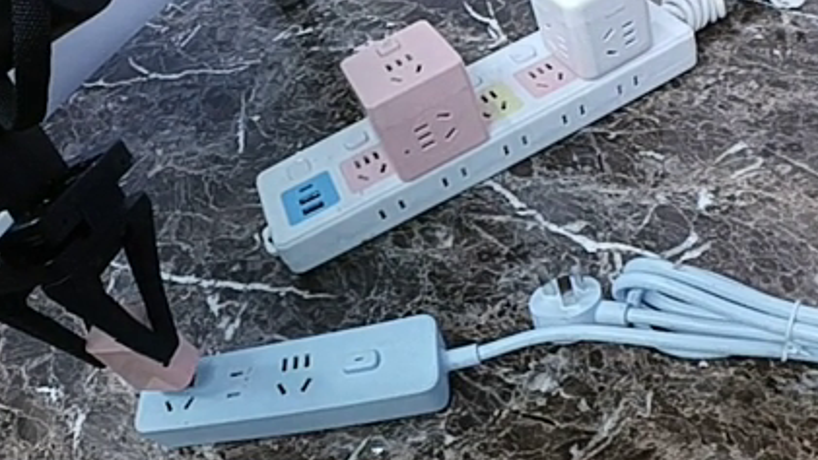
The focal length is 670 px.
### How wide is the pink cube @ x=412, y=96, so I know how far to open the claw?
roughly 6.0cm

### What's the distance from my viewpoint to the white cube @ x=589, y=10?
roughly 34.3cm

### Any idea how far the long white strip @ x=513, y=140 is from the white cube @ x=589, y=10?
roughly 9.0cm

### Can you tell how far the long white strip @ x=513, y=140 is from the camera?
roughly 38.8cm

